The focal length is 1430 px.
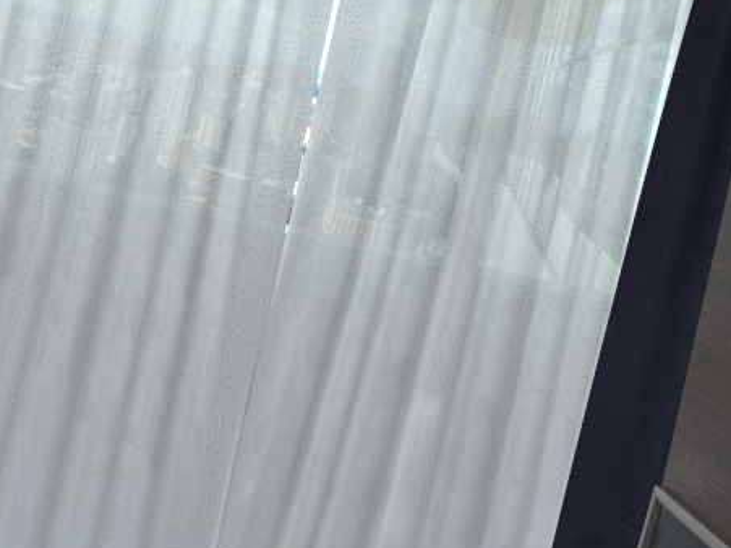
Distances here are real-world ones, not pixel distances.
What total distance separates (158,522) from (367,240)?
0.92 meters

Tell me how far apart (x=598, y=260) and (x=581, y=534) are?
742mm

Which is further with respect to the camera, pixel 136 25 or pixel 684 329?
pixel 684 329

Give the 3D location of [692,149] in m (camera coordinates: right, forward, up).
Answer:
(0.89, 3.94, 0.34)

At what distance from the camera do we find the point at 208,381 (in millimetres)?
3848

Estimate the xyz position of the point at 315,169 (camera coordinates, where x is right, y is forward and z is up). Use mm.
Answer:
(-133, 3791, 277)

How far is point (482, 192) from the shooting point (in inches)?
153

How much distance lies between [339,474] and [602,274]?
89 cm

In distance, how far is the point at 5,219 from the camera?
3.67 m

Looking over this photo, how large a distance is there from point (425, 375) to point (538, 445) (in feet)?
1.18

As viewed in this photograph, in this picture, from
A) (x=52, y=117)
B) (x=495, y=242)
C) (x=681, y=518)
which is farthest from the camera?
(x=495, y=242)

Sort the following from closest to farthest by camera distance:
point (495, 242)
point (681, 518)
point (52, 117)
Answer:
point (681, 518), point (52, 117), point (495, 242)

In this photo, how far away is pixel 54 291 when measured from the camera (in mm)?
3750

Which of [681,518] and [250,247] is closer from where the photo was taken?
[681,518]

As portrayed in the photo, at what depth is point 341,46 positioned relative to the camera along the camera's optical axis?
376cm

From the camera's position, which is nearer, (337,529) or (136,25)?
(136,25)

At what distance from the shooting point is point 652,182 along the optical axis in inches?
154

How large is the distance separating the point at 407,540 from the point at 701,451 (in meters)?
1.47

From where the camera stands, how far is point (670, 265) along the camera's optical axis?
3.98m

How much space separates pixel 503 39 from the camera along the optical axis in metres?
3.79

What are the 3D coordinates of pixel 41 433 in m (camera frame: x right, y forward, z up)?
(-0.86, 3.83, -0.42)

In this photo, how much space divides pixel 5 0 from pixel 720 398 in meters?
2.09

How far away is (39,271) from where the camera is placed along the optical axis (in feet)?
12.2
